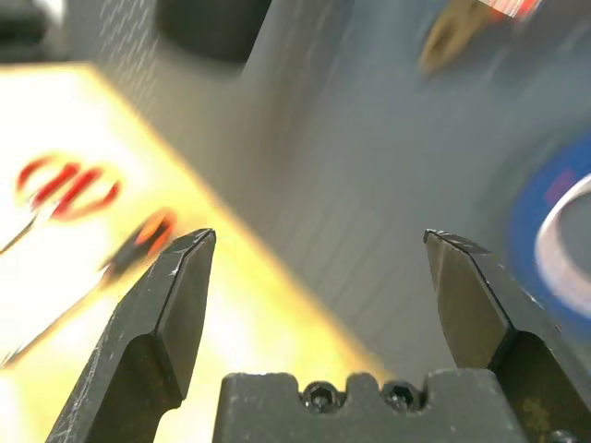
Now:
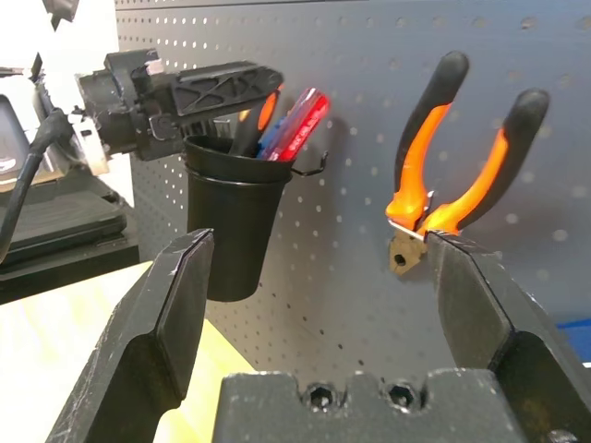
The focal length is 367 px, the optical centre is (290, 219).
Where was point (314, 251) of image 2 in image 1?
[316, 41]
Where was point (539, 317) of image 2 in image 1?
on the gripper
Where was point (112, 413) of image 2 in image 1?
on the gripper
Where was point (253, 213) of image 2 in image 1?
out of view
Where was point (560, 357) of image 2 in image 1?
on the gripper
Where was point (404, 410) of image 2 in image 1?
on the gripper
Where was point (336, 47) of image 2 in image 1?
out of view
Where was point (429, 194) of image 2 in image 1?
out of view
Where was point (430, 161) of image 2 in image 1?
out of view
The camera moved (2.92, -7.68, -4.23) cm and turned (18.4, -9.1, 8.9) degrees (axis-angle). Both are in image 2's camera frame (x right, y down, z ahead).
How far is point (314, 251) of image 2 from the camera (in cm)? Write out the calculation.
Same point in image 1: (316, 41)
Lens distortion: small
With the camera's turn undone = (316, 41) rotated by (-18.4, 9.1, -8.9) degrees = (353, 163)
Shift in y = 163 - 251 = -88 px
Pixels from centre = 163 - 219 = -56 px
Depth = (focal length · move down - pixels from centre · move ahead) / shift = (367 · (-7.68) - (-56) · (-4.23)) / (-88) = (-2818.56 - 236.88) / (-88) = -3055.44 / (-88) = 34.7 cm
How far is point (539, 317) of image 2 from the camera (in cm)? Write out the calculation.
Same point in image 1: it moves with the camera, so can't triangulate
Depth ≈ 7.8 cm
